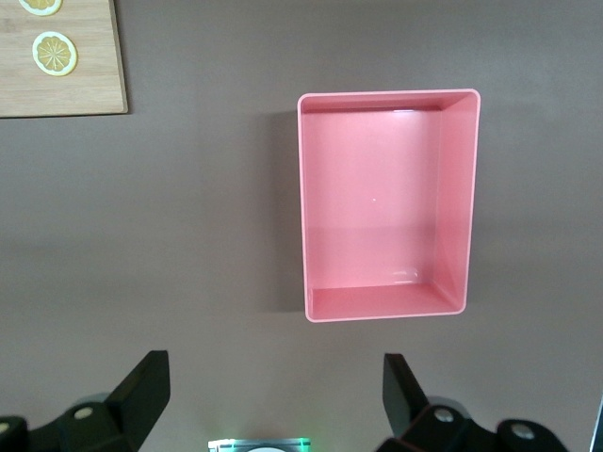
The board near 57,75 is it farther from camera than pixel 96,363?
No.
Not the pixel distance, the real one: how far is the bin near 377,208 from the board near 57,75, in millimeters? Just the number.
522
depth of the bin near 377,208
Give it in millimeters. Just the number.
602
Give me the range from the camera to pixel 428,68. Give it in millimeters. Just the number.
557
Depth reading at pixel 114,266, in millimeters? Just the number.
607
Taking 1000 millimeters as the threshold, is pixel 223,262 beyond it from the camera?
No.
